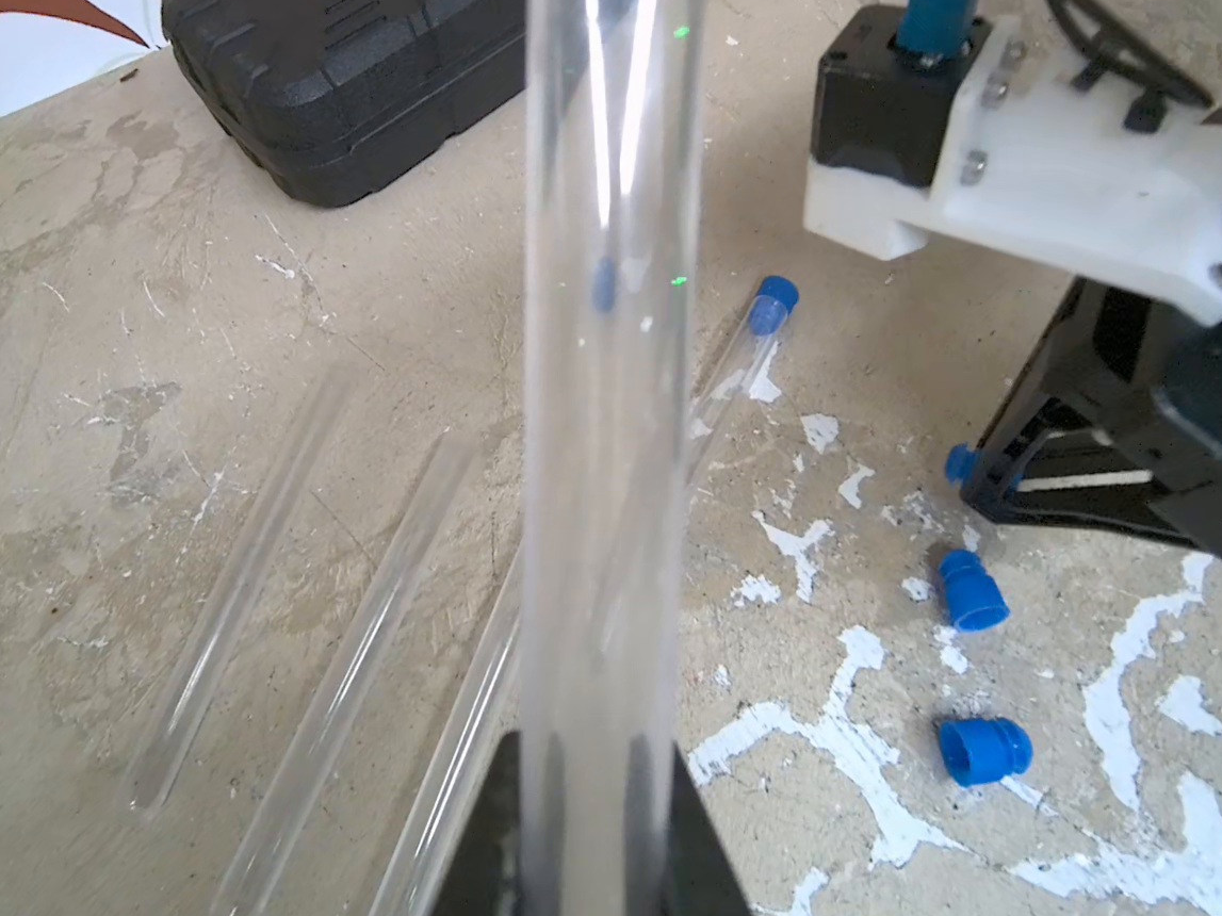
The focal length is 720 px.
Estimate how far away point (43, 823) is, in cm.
21.9
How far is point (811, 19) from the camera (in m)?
0.403
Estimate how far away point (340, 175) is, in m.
0.330
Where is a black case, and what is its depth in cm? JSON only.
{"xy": [343, 27], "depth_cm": 31.4}
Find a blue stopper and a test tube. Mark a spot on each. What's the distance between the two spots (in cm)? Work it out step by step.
Blue stopper: pixel (989, 750), depth ~ 19.7 cm
Test tube: pixel (250, 879), depth ~ 20.7 cm
Gap across the image ~ 21.1 cm
Depth gap = 20.7 - 19.7 = 1.0 cm
Distance = sqrt(gap across the image**2 + depth gap**2) = sqrt(21.1**2 + 1.0**2) = 21.1 cm
